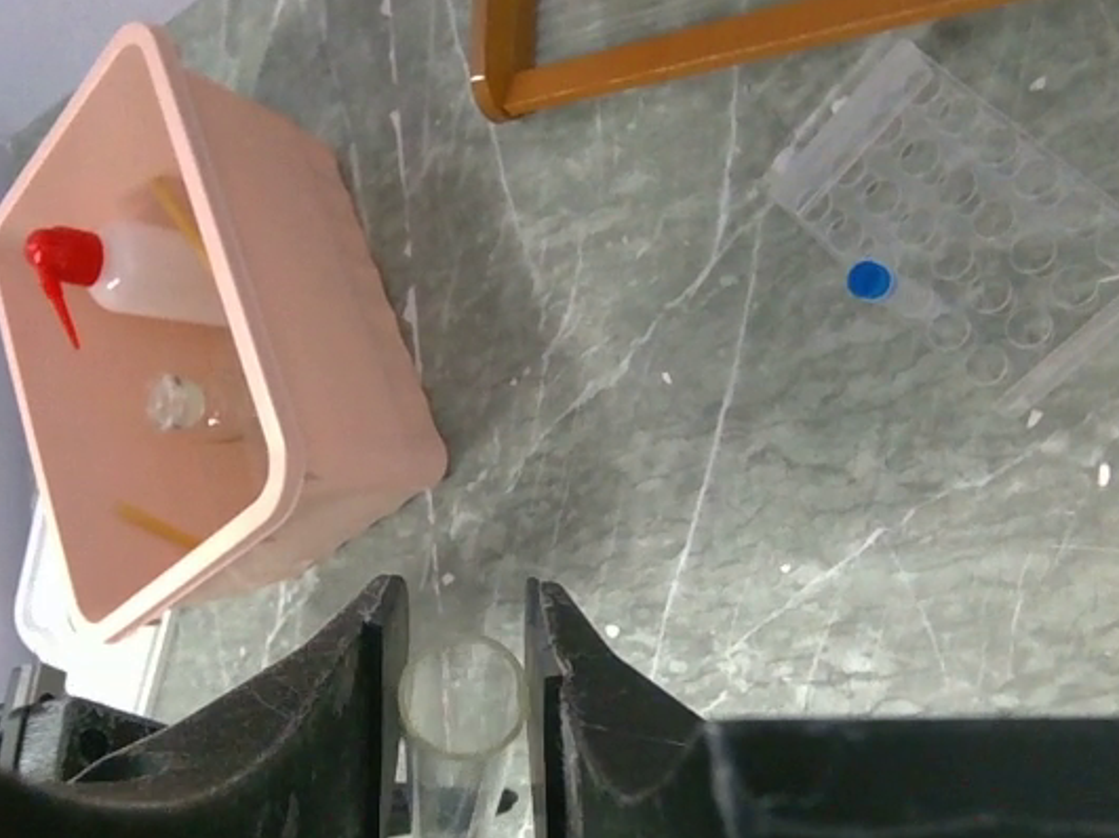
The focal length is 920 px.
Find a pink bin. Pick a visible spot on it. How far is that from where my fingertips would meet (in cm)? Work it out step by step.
Where the fingertips would meet: pixel (465, 595), depth: about 14.9 cm
Pink bin: pixel (277, 493), depth: about 40.5 cm
Ahead = object depth - fingertip depth = 40.5 - 14.9 = 25.6 cm
Right of the fingertips: about -9.3 cm
Down from the fingertips: about -1.3 cm
Distance = sqrt(ahead^2 + right^2 + down^2) = sqrt(25.6^2 + (-9.3)^2 + (-1.3)^2) = 27.3 cm
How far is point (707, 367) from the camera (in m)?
0.44
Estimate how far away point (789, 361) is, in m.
0.41
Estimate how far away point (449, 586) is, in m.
0.54
